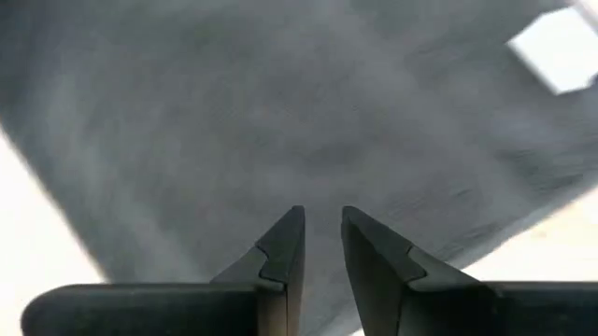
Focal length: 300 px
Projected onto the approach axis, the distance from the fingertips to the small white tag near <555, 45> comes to ten centimetres.
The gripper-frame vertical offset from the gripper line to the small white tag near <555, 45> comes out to six centimetres up.
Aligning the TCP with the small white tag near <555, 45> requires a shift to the right.
